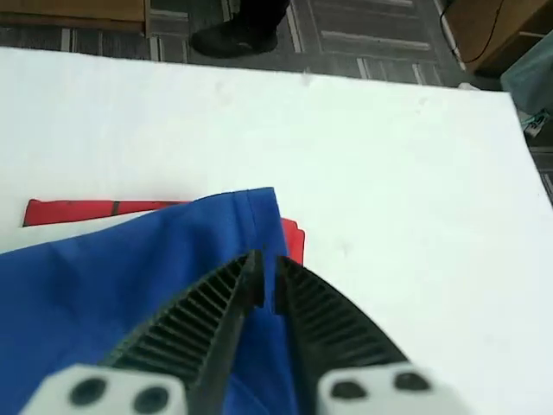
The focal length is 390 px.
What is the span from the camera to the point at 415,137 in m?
0.336

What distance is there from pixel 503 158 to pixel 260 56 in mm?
945

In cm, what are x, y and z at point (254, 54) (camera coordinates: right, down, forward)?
(-9.4, -45.4, 116.1)

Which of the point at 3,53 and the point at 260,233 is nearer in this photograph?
the point at 260,233

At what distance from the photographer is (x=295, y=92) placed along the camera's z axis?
1.045 ft

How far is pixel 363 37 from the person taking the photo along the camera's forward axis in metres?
1.312

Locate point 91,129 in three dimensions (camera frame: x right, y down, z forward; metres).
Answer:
(-0.130, -0.052, 0.261)

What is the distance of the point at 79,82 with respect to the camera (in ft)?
0.889

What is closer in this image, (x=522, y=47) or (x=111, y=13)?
(x=111, y=13)

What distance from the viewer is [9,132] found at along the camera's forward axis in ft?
0.807

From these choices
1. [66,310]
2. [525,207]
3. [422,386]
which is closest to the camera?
[422,386]

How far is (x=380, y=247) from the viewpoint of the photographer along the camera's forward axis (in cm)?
28.7

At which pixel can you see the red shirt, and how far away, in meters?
(95, 210), 0.228 meters

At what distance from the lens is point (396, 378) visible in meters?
0.077

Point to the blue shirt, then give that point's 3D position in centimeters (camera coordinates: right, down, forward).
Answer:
(130, 285), at (-7.3, 3.7, 18.4)

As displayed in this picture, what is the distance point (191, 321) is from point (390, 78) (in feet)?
4.293

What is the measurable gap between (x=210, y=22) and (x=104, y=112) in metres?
1.066

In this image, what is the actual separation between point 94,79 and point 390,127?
23.2 cm

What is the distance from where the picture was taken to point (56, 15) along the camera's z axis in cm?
101.8
